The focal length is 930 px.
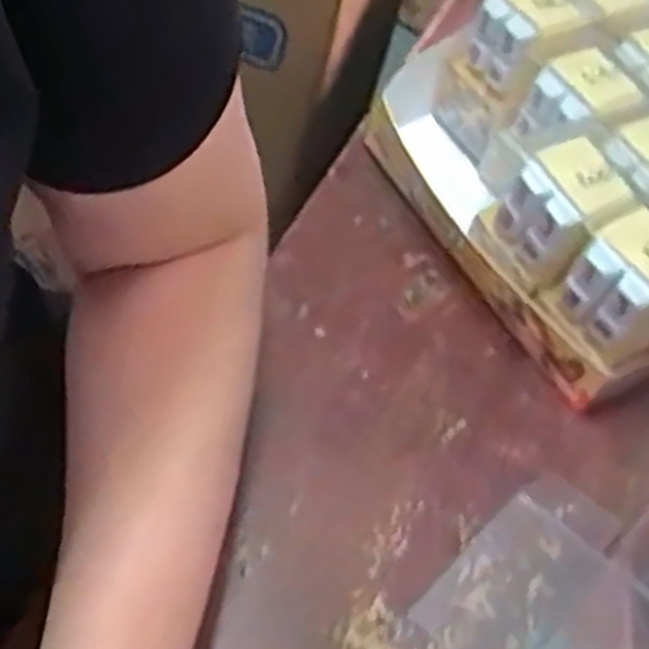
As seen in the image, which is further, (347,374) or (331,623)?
(347,374)

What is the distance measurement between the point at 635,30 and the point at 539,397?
0.194 m

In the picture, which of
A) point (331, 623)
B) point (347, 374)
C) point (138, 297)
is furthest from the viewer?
point (347, 374)

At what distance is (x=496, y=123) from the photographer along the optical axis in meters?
0.535

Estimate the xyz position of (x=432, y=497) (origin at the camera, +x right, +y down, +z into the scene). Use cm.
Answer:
(4.9, 8.1, 43.8)

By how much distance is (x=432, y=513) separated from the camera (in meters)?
0.435

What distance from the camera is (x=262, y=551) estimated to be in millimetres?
409

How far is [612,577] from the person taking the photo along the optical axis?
1.385 ft

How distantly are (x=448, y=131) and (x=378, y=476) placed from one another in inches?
8.94

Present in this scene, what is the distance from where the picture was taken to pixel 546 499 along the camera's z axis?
443 millimetres

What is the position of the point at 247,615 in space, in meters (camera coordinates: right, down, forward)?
(-0.034, 0.125, 0.393)

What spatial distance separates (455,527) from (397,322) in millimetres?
111

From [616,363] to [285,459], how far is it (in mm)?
159

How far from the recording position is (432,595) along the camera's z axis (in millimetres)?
410

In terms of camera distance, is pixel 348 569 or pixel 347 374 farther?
pixel 347 374

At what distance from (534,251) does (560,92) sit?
8.3 cm

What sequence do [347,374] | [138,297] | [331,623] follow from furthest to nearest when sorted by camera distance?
1. [347,374]
2. [331,623]
3. [138,297]

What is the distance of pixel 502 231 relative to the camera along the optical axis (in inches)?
18.96

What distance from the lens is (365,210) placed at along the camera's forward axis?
53.5cm

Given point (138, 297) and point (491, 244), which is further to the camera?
point (491, 244)

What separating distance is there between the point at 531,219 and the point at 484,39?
12.6 cm

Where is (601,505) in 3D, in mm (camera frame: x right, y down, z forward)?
(126, 85, 446)

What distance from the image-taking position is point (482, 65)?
538 mm
